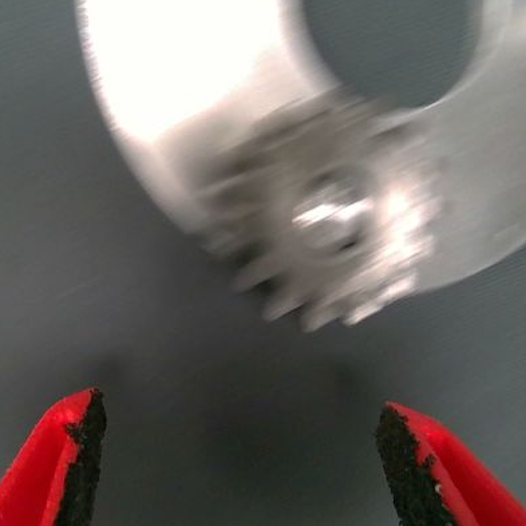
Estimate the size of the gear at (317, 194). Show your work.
Actual size ≈ 5.4 cm
Edge pixels: (273, 114), (379, 308)
Apparent size = sqrt((379 - 273)^2 + (308 - 114)^2) = 221 px
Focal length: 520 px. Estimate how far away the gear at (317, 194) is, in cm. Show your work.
Distance = focal length * actual size / apparent size = 520 * 5.4 / 221 = 12.7 cm
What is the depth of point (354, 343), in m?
0.132
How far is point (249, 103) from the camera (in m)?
0.112
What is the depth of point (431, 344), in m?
0.136
